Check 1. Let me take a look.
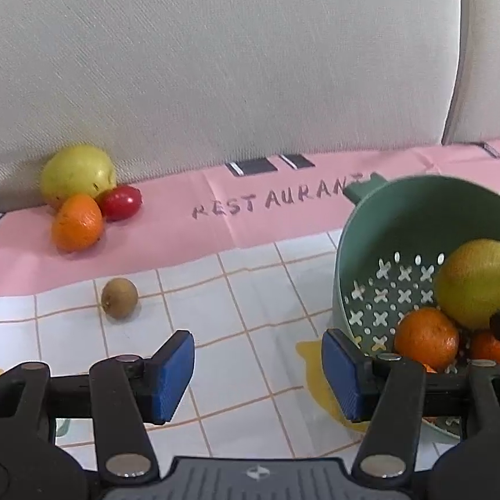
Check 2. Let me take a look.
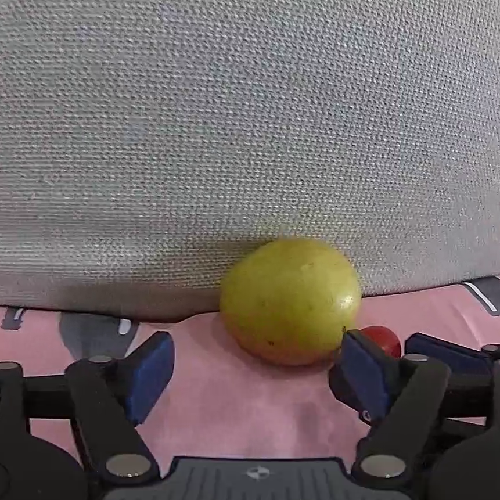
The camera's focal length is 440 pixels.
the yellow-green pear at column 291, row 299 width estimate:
68 millimeters
